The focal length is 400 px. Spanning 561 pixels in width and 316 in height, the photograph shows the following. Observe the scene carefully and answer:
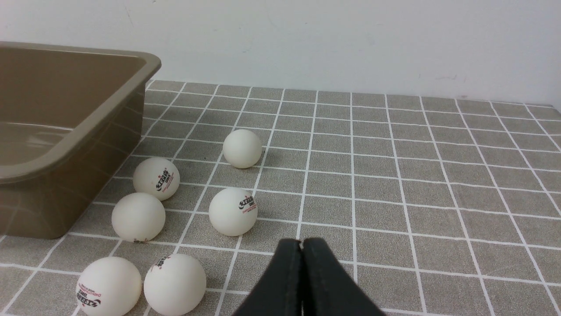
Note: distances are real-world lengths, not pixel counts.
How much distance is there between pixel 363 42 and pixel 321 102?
9.8cm

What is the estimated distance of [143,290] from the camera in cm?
29.1

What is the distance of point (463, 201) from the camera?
387 millimetres

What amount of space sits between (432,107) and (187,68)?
0.356 meters

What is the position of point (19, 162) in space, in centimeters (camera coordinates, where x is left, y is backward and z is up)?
(27.9, -41.4, 0.3)

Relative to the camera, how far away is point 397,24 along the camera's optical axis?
1.722 feet

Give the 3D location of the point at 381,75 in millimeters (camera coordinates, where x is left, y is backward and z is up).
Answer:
(-132, -568, 128)

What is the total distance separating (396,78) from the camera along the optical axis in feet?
1.868

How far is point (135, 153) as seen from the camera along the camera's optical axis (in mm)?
438

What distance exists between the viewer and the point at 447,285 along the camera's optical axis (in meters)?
0.305

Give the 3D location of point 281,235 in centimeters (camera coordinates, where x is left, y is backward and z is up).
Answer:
(0.6, -34.3, -6.0)

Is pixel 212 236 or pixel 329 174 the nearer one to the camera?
pixel 212 236

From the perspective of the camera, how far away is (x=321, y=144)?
0.465 m

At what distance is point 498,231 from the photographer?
355mm

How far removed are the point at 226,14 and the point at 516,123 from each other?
0.407m

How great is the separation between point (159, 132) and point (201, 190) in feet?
0.416

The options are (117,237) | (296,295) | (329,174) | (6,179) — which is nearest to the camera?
(296,295)

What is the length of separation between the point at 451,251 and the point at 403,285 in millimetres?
60

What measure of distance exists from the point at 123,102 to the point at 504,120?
1.514ft

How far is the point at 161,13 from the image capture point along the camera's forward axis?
542mm

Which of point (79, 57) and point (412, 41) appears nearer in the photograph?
point (79, 57)

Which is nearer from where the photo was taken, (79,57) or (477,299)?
(477,299)

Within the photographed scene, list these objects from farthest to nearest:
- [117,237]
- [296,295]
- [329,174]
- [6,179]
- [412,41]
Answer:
1. [412,41]
2. [329,174]
3. [117,237]
4. [6,179]
5. [296,295]
